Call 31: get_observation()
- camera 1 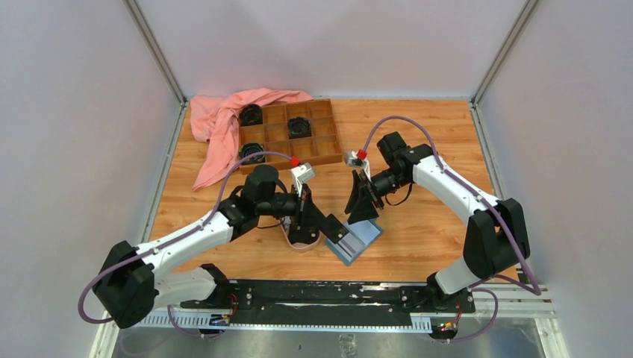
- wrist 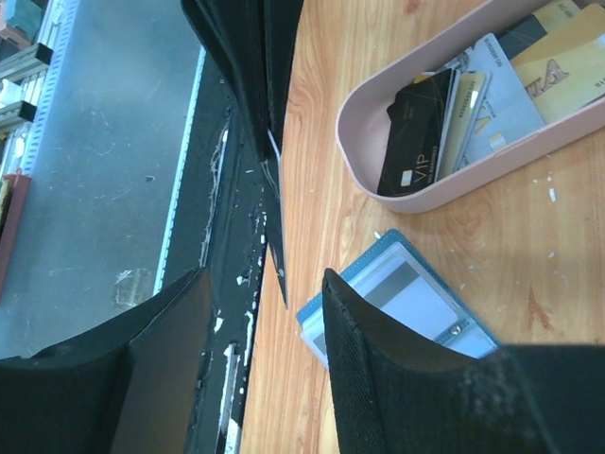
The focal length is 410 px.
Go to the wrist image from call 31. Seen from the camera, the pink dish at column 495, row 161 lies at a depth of 251 millimeters.
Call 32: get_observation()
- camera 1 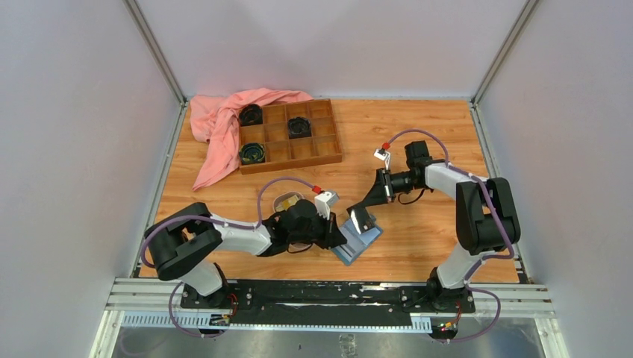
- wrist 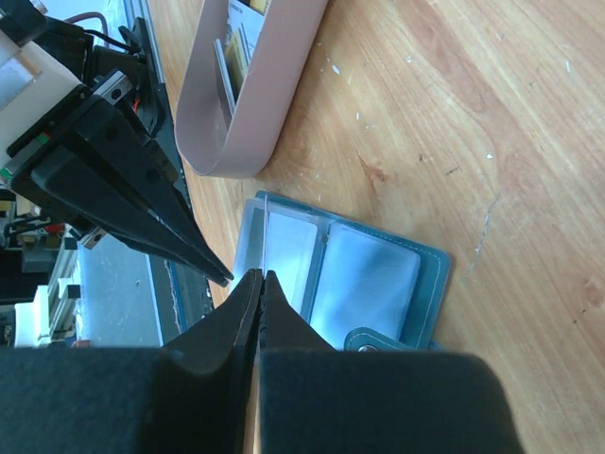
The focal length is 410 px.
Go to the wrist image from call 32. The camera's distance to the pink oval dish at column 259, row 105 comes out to 260 millimeters.
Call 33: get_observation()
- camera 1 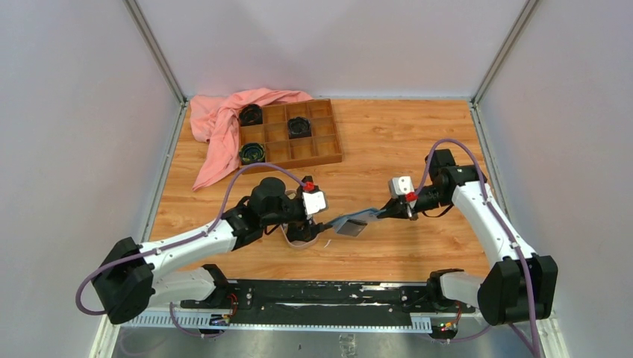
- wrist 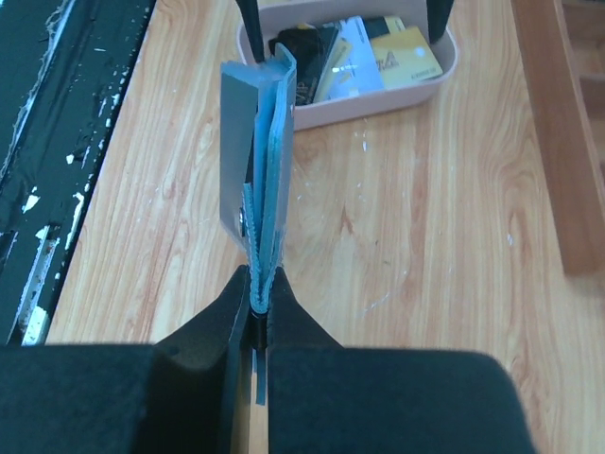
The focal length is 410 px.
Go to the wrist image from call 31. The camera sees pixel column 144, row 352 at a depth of 78 millimeters.
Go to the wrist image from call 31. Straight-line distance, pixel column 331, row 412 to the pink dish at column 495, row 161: 204 millimeters.
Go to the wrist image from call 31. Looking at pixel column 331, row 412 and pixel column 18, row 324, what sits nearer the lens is pixel column 331, row 412.
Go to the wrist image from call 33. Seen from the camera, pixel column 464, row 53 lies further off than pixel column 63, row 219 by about 122 millimeters.
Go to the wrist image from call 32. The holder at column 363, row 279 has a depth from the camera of 214 millimeters.
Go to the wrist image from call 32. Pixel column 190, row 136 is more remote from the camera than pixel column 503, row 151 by 162 millimeters.
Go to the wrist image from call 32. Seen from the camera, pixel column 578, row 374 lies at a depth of 148 millimeters.
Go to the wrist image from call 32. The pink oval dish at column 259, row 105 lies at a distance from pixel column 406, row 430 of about 251 millimeters.
